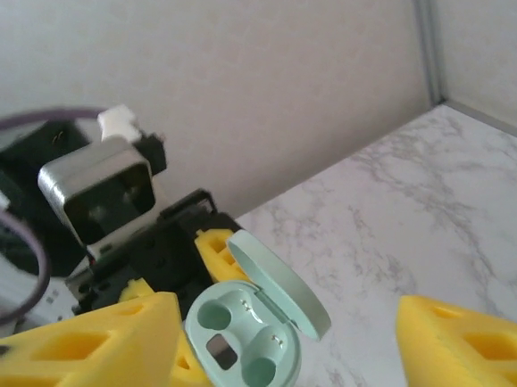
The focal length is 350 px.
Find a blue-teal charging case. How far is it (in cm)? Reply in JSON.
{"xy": [241, 324], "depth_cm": 16.1}
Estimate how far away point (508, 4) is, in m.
0.564
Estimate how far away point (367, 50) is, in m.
0.759
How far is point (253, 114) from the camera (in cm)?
74.1
